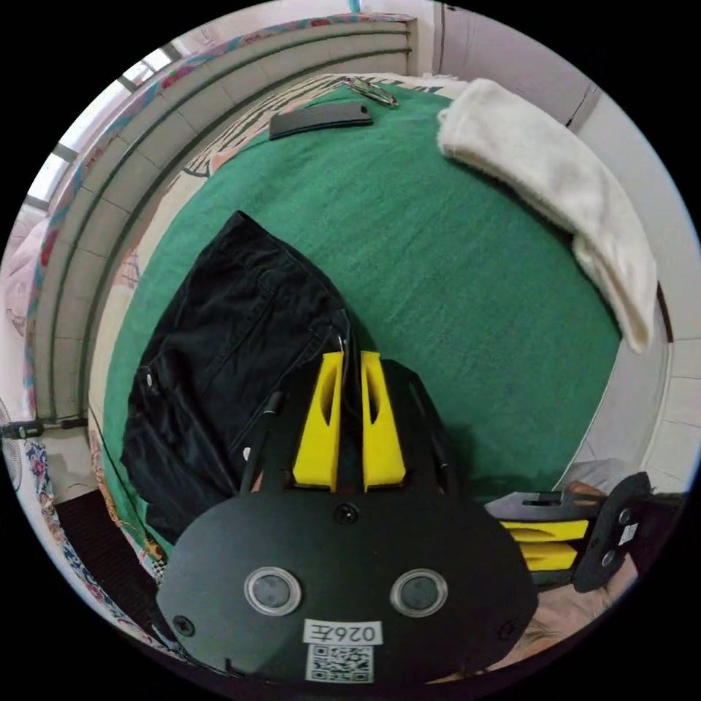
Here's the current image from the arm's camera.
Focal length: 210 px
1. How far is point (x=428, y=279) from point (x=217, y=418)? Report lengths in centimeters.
About 23.3 centimeters.
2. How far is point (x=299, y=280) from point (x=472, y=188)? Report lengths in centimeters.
About 22.7 centimeters.
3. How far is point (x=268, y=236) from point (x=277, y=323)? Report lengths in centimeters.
About 8.9 centimeters.
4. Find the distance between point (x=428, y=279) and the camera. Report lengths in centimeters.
About 16.4 centimeters.
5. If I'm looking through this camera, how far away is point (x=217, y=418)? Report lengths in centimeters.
About 16.7 centimeters.
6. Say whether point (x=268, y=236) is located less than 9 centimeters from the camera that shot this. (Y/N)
N.
